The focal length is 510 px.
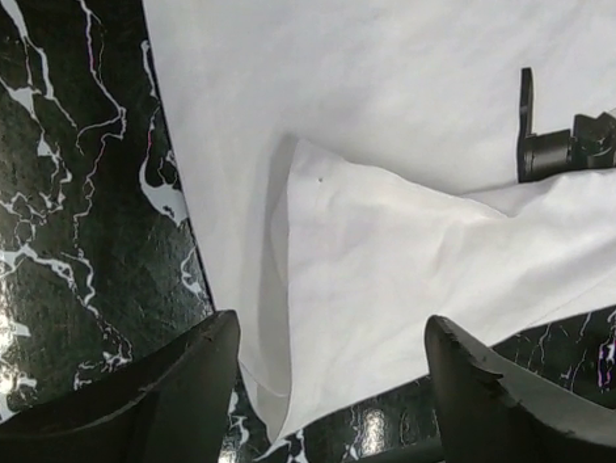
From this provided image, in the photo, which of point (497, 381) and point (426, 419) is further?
point (426, 419)

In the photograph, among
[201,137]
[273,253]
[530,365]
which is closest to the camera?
[201,137]

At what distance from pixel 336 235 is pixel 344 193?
0.021 metres

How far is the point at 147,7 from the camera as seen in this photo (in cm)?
21.7

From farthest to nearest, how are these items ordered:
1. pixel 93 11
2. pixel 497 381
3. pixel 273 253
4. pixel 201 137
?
pixel 273 253 → pixel 201 137 → pixel 93 11 → pixel 497 381

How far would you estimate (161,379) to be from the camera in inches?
3.66

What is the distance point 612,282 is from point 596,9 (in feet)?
0.646

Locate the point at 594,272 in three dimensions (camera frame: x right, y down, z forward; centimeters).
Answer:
(21.0, 3.0, 36.0)

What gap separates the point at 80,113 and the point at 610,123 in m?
0.316

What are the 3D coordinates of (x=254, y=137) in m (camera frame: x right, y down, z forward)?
(-0.025, -0.044, 0.247)

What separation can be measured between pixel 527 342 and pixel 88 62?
32.5 cm

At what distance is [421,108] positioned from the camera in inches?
10.85

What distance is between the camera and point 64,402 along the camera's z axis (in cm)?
8.3

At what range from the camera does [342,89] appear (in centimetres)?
25.7

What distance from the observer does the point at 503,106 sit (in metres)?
0.295

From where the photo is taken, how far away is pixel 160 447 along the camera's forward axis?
0.087 m

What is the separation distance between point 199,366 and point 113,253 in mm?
144

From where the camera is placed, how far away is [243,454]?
291 millimetres

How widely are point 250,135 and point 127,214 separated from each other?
6.7 centimetres

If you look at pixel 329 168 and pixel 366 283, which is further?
pixel 366 283

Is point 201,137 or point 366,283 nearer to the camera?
point 201,137

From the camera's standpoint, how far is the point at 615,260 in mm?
365

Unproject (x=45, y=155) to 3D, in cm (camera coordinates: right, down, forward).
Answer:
(-10.7, -3.1, 21.7)
